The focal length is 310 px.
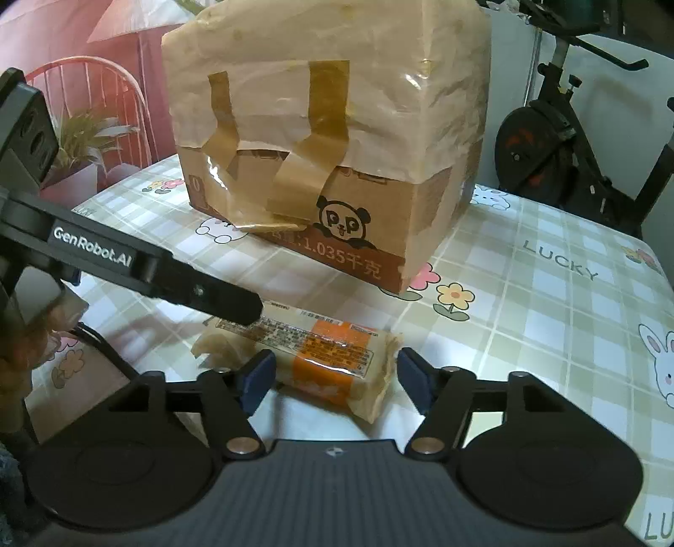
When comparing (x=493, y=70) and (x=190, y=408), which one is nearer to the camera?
(x=190, y=408)

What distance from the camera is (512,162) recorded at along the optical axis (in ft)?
3.818

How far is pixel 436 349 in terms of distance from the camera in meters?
0.194

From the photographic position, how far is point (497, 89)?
1139 mm

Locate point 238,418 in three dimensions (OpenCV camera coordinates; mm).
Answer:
(-23, 33, 66)

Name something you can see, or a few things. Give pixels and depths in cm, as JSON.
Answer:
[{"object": "potted plant", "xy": [84, 135], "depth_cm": 42.7}, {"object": "box", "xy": [329, 139], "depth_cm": 18.5}, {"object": "exercise bike", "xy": [565, 139], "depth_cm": 82.0}, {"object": "table", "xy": [548, 295], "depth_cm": 22.5}]

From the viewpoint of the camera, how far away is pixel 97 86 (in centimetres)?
39.6

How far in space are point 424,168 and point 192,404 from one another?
0.164 m

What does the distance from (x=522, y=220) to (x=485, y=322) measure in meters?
0.191

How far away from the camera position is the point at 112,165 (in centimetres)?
50.9

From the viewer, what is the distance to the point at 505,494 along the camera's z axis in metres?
0.038

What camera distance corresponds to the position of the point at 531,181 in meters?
1.076

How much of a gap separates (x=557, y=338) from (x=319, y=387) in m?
0.181

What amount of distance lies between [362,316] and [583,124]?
1449 mm

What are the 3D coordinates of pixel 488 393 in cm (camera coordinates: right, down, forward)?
(4.4, 3.3, 7.8)

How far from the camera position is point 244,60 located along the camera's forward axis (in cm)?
18.1

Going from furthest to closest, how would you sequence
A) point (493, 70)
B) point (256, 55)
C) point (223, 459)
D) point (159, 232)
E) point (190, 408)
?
point (493, 70)
point (159, 232)
point (256, 55)
point (190, 408)
point (223, 459)

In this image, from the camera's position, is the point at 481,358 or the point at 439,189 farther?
the point at 439,189
